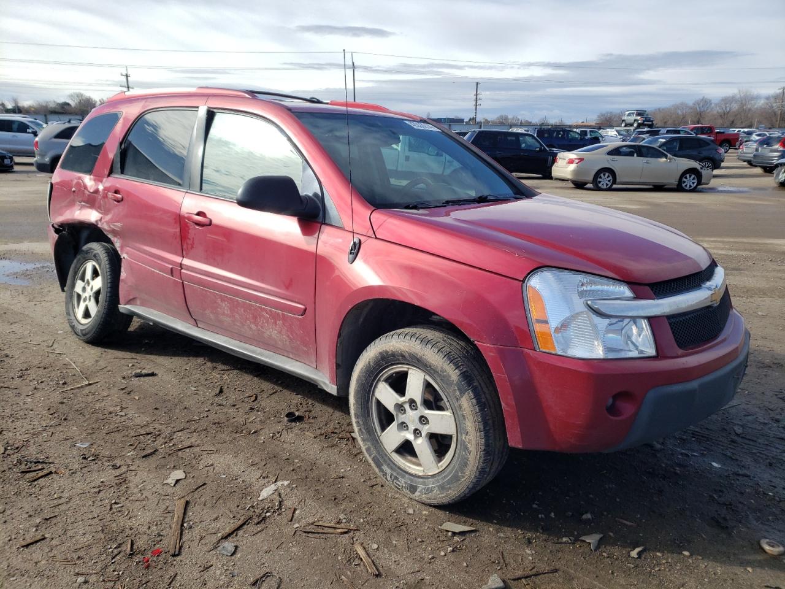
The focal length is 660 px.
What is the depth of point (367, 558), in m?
2.603
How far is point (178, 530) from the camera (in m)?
2.773
